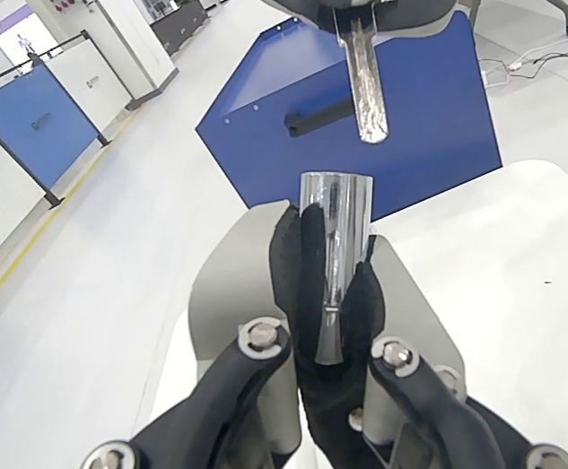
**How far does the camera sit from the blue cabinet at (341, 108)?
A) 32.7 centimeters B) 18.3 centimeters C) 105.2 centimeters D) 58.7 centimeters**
D

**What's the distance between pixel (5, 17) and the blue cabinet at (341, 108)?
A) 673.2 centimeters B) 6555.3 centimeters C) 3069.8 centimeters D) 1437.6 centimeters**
A

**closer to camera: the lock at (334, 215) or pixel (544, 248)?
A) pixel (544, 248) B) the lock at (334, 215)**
B

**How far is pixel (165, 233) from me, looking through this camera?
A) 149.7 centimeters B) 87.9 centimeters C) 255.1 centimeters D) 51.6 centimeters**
C

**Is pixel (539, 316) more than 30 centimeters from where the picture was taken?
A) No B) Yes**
B

